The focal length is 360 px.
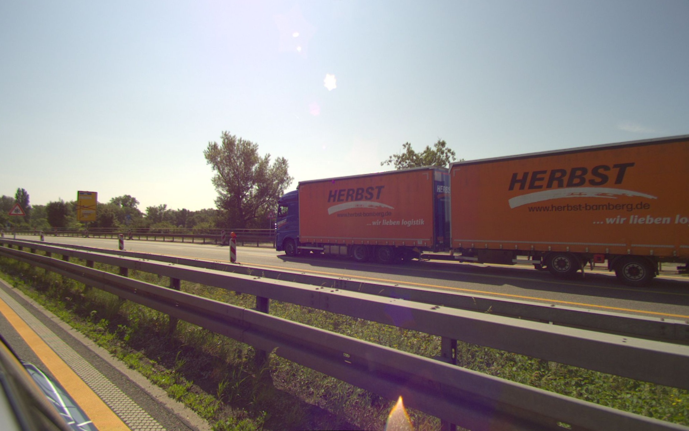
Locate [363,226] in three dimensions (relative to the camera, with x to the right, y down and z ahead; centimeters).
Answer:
(112, 54, 1643)

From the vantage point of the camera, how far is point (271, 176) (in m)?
38.9

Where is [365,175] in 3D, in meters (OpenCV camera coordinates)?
(1.18, -1.71, 16.31)

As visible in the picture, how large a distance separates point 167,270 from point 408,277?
7.79m

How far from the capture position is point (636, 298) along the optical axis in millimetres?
8992

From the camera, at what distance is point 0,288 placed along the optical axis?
8.59 m

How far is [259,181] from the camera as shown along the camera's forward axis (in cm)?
3806

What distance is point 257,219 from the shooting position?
138 ft

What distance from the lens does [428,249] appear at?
1476 cm

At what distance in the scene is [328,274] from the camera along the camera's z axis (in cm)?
1359

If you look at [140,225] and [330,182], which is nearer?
[330,182]

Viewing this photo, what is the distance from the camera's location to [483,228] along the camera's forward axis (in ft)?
42.3

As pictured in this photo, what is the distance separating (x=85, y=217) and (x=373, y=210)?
217 feet

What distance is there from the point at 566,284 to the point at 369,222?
7.90 metres

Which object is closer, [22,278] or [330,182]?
[22,278]

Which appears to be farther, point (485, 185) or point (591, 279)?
point (485, 185)

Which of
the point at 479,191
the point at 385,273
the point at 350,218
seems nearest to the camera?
the point at 385,273

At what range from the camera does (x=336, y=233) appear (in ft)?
57.5

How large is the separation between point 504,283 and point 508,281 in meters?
0.84

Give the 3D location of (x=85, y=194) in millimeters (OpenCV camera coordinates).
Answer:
(-44782, -3353, 63202)

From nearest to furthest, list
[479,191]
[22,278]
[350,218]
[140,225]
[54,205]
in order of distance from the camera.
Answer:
[22,278] → [479,191] → [350,218] → [140,225] → [54,205]

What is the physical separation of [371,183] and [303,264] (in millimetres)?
5004

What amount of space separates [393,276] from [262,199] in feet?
86.6
